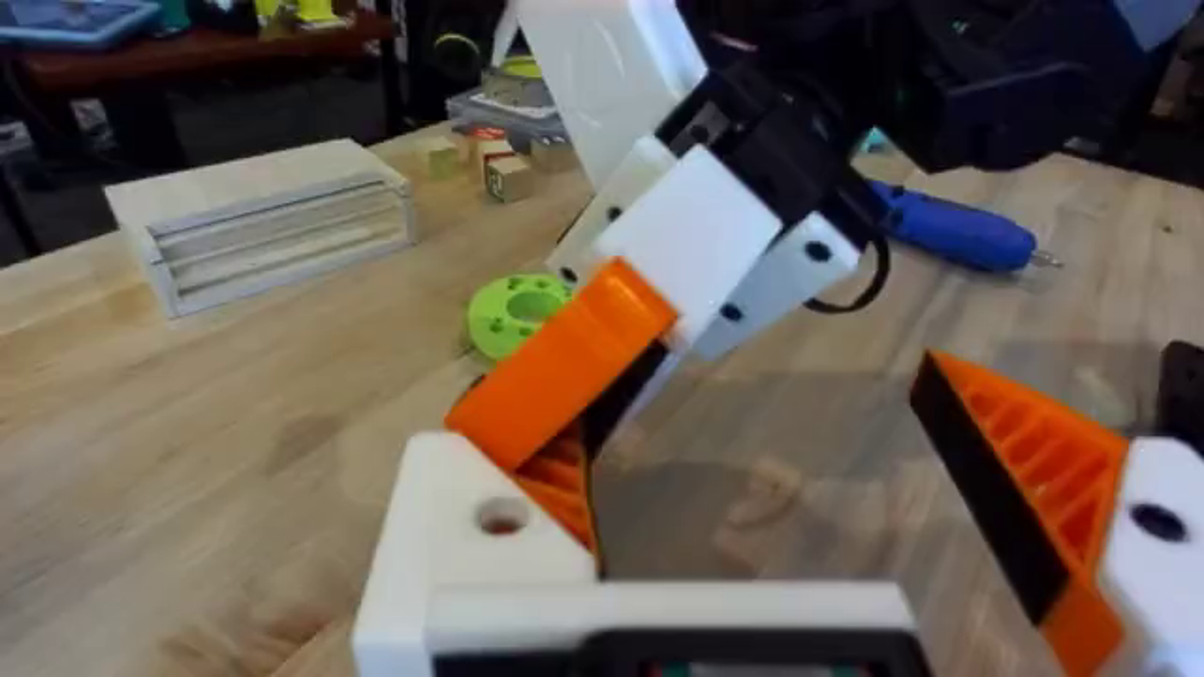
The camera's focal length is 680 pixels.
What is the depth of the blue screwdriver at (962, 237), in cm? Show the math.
Real span ≈ 4.5 cm
Endpoints: (955, 262), (971, 208)
Span in the image = √((971 − 955)² + (262 − 208)²) = 56 px
Depth = focal length × real span ÷ span in the image = 680 × 4.5 ÷ 56 = 54.6 cm
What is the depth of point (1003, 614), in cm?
32.2
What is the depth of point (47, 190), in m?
2.324
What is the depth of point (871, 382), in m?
0.452
